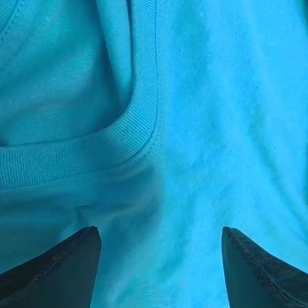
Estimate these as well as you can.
The off-center distance of the ribbed collar at (67, 149) from the gripper centerline is 4 centimetres to the left.
As far as I can tell, the ribbed collar at (67, 149) is 15 centimetres from the camera.
